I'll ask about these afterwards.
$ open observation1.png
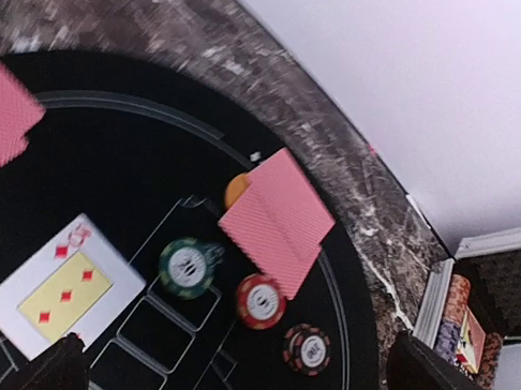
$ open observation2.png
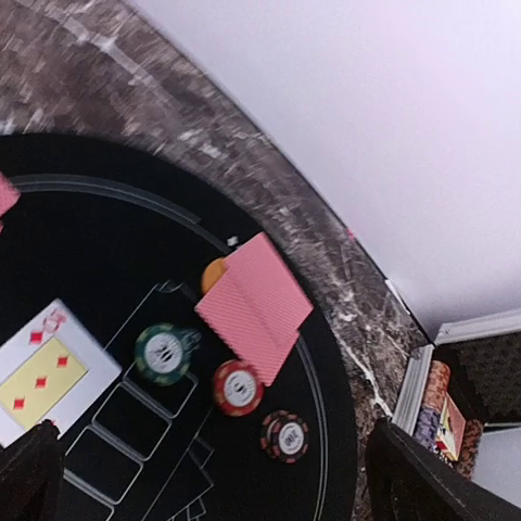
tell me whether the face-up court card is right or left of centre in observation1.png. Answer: Left.
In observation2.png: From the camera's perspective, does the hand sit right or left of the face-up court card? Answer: Right.
